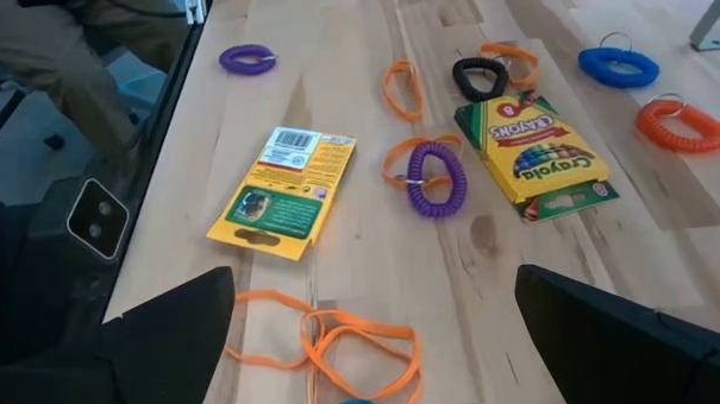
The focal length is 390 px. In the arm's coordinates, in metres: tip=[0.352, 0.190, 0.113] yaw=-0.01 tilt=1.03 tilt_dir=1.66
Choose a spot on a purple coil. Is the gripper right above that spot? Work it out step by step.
Purple coil: pixel (436, 178)
Spot straight below the gripper: (404, 383)
Error right in the picture ≈ 0.036 m
Error up in the picture ≈ 0.139 m
Picture right, in the arm's axes = (cos(yaw), sin(yaw)) = (cos(-0.01), sin(-0.01)) = (1.000, -0.010)
Picture up, in the arm's axes = (-sin(yaw), cos(yaw)) = (0.010, 1.000)
Move = error right × picture right + error up × picture up = 0.036 × (1.000, -0.010) + 0.139 × (0.010, 1.000) = (0.037, 0.139) m
Goal = tip + move = (0.352, 0.190) + (0.037, 0.139) = (0.389, 0.329) m
Length of the move = √(0.037² + 0.139²) = 0.144 m
Lined up (within 0.02 m)? 0.144 ≥ 0.02, so no
